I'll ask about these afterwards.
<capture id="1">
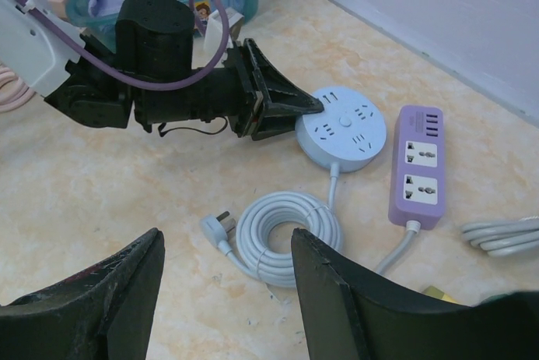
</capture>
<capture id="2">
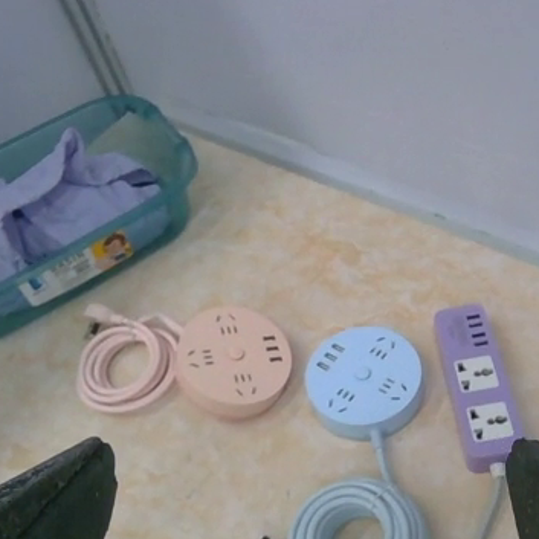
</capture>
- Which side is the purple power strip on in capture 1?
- Right.
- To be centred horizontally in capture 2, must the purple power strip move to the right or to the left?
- Left.
